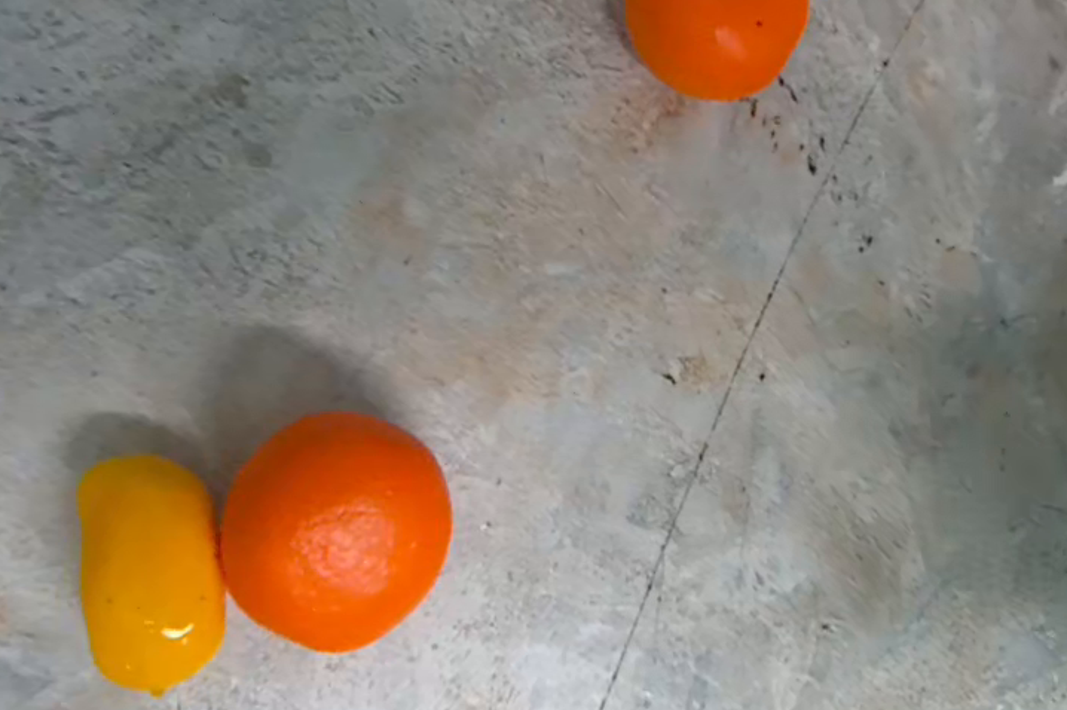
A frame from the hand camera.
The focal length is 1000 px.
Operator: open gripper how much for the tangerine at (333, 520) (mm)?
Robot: Roughly 40 mm.
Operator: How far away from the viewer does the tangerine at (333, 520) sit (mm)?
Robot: Roughly 179 mm.
